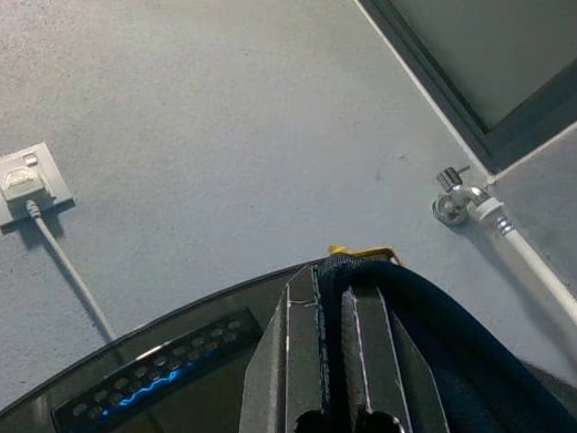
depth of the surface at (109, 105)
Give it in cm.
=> 56.3 centimeters.
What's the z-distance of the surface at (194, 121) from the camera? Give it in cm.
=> 59.1 centimeters.
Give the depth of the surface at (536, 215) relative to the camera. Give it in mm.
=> 643 millimeters.
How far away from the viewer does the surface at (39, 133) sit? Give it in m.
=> 0.522 meters.
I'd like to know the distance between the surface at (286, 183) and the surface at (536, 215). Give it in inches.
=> 14.2 inches.
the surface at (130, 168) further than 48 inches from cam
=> Nope.
